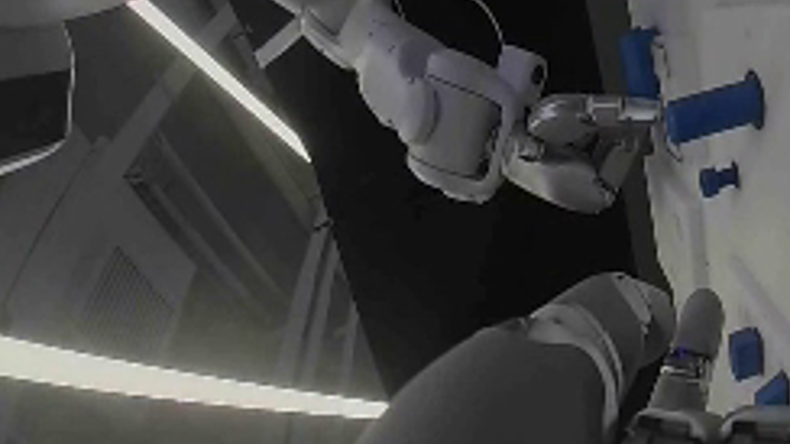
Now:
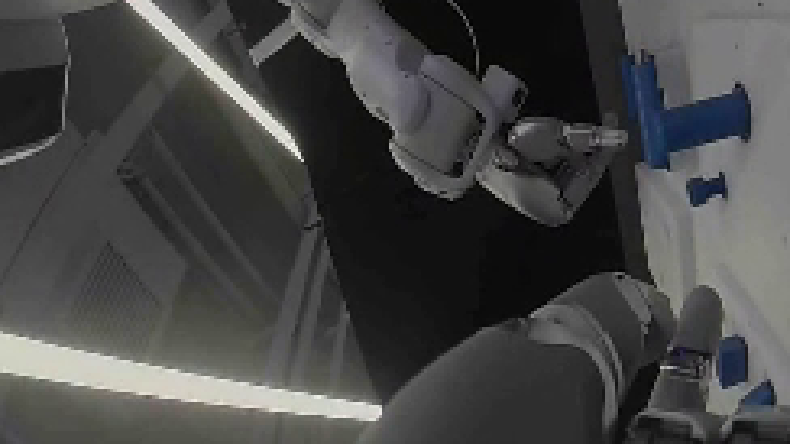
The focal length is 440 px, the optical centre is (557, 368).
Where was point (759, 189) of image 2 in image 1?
[773, 178]
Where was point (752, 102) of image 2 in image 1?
[765, 89]
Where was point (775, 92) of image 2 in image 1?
[789, 78]
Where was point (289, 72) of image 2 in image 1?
[295, 74]
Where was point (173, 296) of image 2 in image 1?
[182, 299]
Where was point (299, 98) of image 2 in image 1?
[305, 100]
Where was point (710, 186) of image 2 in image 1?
[723, 176]
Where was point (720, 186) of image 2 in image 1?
[732, 176]
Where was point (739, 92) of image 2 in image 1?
[752, 79]
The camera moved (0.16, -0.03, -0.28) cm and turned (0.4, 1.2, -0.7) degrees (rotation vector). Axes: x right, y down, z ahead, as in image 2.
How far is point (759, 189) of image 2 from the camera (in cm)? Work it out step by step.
Match in image 1: (773, 178)
Lens distortion: too large to triangulate
Depth ≈ 16.9 cm
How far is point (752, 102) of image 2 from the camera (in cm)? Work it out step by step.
Match in image 1: (765, 89)
Lens distortion: too large to triangulate
Depth ≈ 15.2 cm
